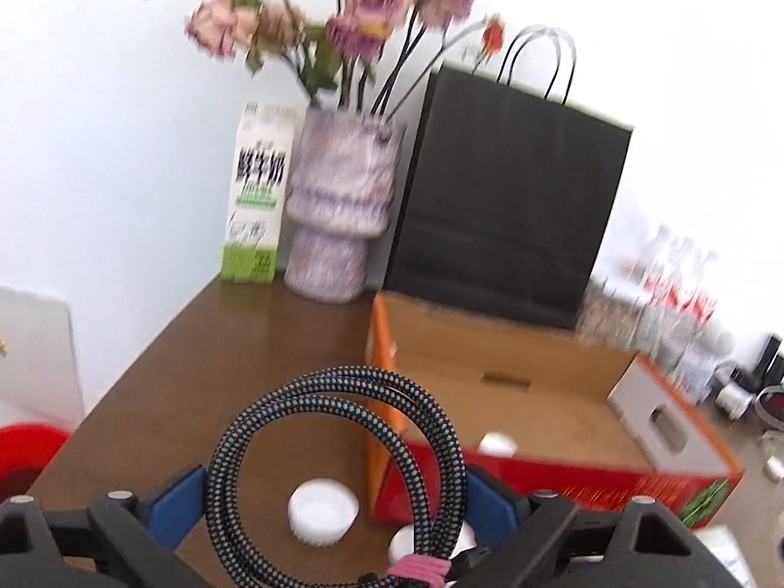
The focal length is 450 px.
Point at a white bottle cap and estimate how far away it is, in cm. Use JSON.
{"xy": [322, 507], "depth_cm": 27.1}
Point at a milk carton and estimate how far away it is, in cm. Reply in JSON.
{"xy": [265, 132], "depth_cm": 50.3}
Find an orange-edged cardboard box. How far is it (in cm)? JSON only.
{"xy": [598, 425], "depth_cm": 43.3}
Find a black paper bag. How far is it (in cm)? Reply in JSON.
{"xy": [514, 176], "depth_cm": 47.9}
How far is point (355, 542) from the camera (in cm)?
27.0
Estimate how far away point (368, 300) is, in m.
0.605
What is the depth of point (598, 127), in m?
0.423
